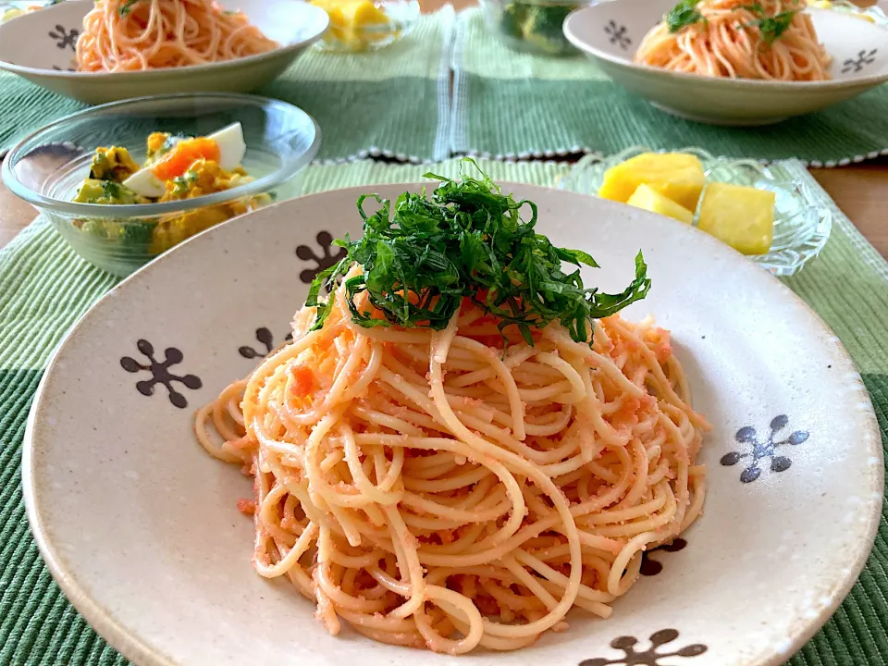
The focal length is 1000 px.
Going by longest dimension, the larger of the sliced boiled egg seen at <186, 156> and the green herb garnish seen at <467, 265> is the green herb garnish.
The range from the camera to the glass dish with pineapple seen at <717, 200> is 37.6cm.
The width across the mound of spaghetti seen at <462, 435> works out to 13.3cm.
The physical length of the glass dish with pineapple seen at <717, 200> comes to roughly 10.0cm.
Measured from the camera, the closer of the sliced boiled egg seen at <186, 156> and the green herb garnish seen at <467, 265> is the green herb garnish.
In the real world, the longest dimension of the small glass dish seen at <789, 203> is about 10.2cm.
